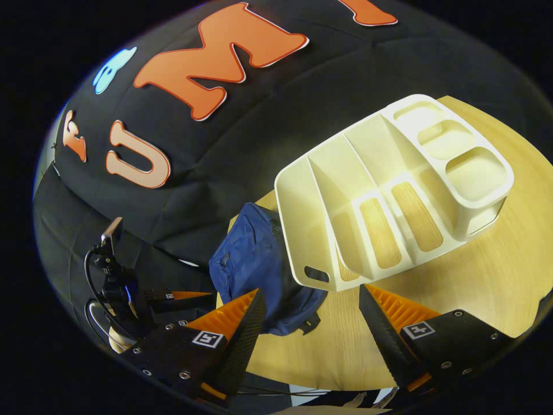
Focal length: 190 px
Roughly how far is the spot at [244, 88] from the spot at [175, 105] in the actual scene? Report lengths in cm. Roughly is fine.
approx. 18 cm

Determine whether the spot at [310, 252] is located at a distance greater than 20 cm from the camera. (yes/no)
yes

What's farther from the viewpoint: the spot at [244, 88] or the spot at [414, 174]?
the spot at [244, 88]

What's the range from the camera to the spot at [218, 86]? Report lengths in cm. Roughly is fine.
approx. 33 cm

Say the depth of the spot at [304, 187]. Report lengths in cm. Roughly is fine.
approx. 37 cm

